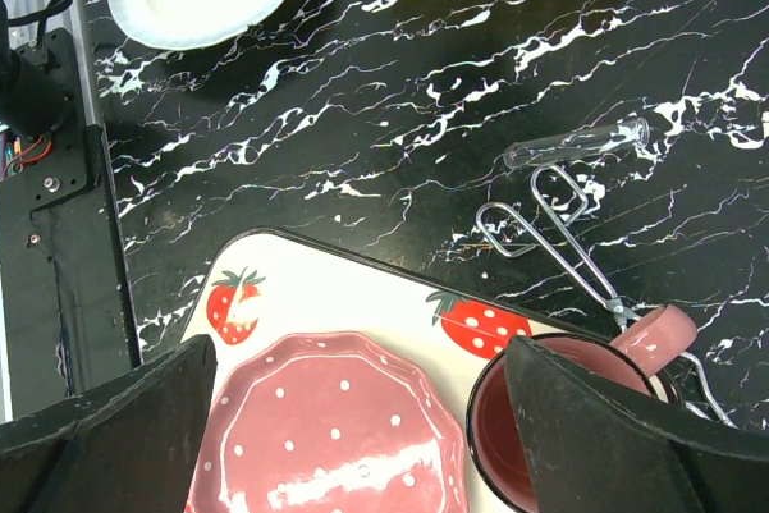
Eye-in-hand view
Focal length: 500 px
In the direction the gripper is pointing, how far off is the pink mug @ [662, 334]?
1.9 inches
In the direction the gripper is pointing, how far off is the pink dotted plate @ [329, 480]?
1.5 inches
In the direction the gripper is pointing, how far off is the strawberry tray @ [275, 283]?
7.0 inches
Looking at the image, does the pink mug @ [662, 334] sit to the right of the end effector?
Yes
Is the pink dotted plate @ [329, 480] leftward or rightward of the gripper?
Left
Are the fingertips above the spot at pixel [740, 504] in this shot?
Yes
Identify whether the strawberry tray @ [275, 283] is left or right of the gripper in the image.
Left
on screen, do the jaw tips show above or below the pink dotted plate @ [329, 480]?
Above
